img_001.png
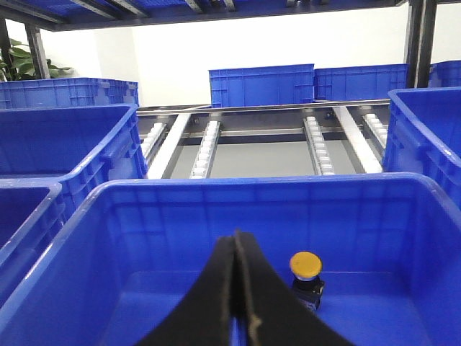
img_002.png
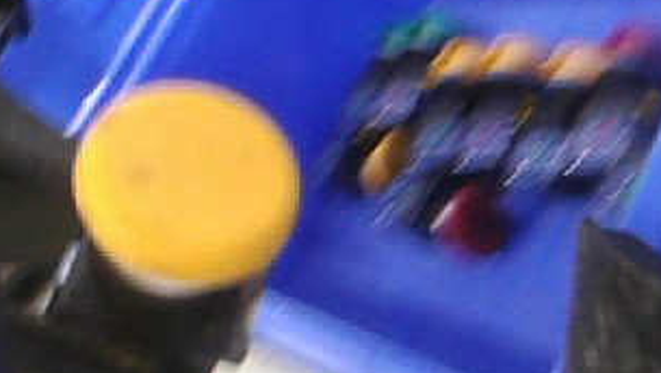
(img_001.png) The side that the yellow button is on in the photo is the right.
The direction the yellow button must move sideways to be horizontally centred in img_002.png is right.
